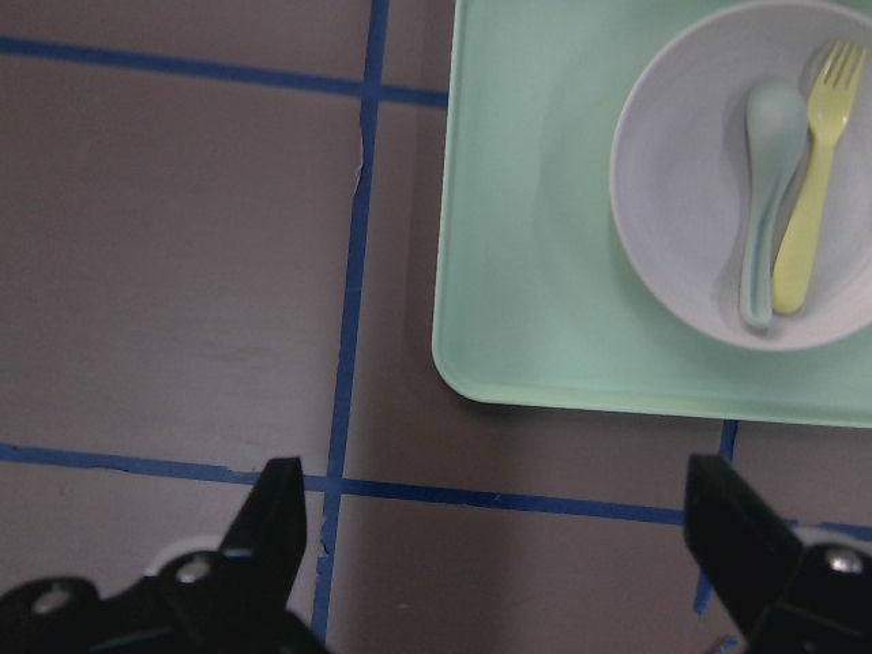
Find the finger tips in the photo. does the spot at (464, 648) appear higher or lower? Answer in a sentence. The spot at (464, 648) is lower in the photo.
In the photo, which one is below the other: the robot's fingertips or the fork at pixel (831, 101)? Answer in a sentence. In the photo, the robot's fingertips are below the fork at pixel (831, 101).
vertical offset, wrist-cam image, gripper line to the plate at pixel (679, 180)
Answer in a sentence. Viewed through the wrist-mounted camera, the plate at pixel (679, 180) is displaced vertically from the gripper's boresight by 7.7 centimeters up.
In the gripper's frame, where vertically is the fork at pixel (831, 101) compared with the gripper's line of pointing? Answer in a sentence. The TCP, moving up or down in the tool frame to center on the fork, needs to go 12.2 centimeters up.
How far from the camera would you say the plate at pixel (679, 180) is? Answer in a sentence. The estimated depth of the plate at pixel (679, 180) from the camera is 37.4 centimeters.
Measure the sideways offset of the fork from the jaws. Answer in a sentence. The left/right displacement of the fork relative to the tool tip is 20.6 centimeters to the right.
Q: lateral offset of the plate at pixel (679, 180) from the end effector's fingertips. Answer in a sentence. The TCP must translate sideways to align with the plate at pixel (679, 180), by 11.9 centimeters to the right.
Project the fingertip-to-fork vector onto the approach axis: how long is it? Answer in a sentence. The fingertips would come level with the fork after a forward move of 24.3 centimeters.
